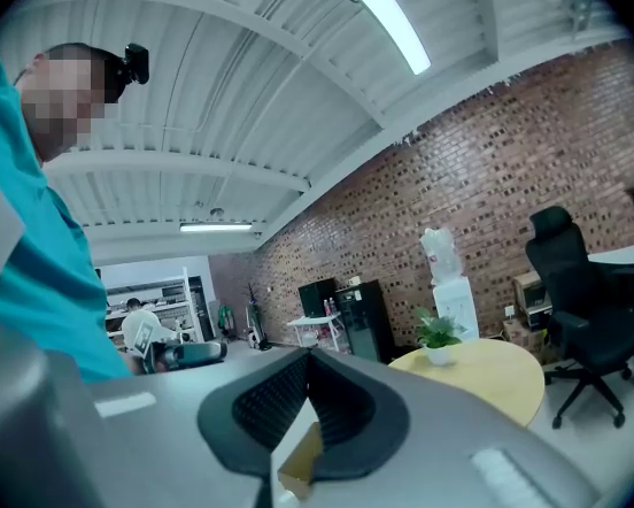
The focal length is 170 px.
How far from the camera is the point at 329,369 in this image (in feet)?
0.26

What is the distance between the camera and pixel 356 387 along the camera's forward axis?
2.42 inches

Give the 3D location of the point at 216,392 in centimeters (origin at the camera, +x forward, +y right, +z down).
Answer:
(4.8, -3.8, 5.2)

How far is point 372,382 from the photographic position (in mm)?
60

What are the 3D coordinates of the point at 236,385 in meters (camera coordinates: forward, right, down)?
(0.055, -0.033, 0.053)

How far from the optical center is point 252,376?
0.207ft

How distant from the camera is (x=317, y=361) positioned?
3.54 inches

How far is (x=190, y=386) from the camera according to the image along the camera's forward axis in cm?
4.7

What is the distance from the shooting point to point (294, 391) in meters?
0.08

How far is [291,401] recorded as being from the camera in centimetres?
7.6

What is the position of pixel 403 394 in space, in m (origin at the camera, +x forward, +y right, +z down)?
(0.049, 0.033, 0.052)

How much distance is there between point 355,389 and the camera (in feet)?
0.20
